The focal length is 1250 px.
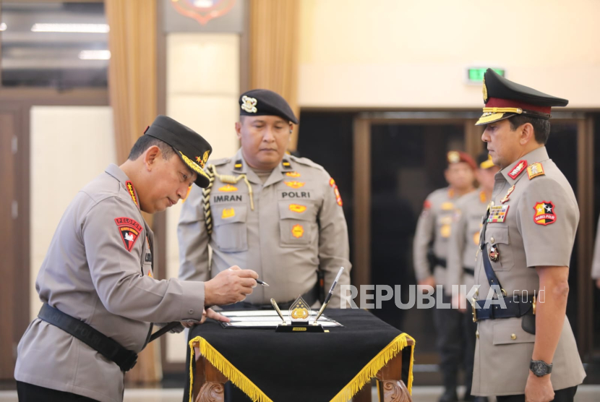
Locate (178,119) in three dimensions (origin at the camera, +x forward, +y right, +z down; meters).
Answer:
(9.00, -0.88, -0.59)

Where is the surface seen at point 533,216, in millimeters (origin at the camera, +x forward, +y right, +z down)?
(3793, 710, 47)

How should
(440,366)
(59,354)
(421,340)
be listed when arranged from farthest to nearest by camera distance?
1. (421,340)
2. (440,366)
3. (59,354)

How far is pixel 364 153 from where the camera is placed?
10.3 meters

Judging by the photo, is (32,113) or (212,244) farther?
(32,113)

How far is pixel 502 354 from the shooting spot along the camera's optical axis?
3967 millimetres

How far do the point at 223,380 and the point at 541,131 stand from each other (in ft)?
4.44

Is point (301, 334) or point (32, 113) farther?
point (32, 113)

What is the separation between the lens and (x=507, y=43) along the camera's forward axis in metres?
9.82

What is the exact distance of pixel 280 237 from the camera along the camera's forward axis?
5.25m

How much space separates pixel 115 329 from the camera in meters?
3.54

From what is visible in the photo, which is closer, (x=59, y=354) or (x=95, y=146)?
(x=59, y=354)

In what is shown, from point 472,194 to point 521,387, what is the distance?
5149 millimetres

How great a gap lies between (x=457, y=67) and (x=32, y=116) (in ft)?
10.7

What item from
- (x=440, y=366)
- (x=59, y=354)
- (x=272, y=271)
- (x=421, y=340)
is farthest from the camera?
(x=421, y=340)

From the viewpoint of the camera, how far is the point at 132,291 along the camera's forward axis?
338 centimetres

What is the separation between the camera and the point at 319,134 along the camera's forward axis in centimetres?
1045

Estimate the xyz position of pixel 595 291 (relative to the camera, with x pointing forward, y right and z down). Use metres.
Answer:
(10.55, 2.50, 0.77)

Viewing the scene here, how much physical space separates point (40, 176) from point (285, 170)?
4.06 m

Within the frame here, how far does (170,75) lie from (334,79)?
52.1 inches

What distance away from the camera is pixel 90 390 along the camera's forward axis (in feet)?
11.3

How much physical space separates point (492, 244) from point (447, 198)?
223 inches

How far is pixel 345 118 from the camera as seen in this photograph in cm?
1038
